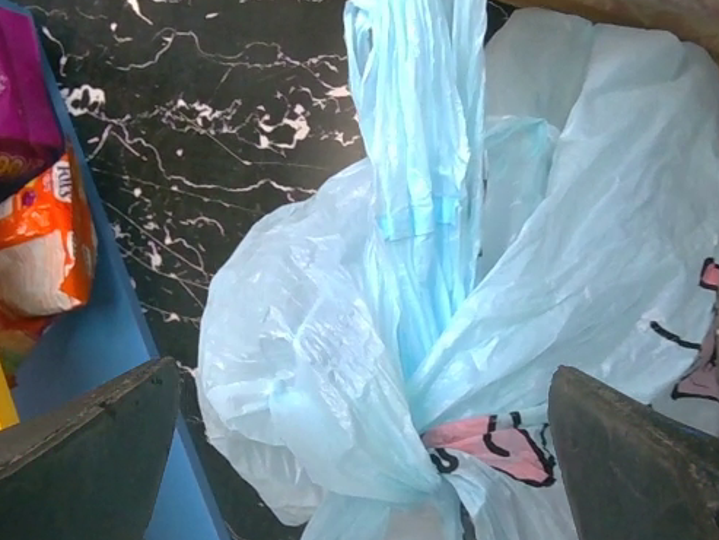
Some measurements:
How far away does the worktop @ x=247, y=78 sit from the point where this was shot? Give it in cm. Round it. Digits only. 46
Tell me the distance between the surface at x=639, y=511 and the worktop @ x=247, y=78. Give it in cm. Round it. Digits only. 42
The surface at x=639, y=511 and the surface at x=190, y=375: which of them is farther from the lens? surface at x=190, y=375
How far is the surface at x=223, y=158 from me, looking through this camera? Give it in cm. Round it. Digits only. 46
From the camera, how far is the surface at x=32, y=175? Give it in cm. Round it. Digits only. 50
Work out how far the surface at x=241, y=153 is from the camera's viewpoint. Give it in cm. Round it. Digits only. 46
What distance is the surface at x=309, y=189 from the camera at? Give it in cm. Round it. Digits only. 43
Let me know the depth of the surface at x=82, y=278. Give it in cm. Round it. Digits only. 42
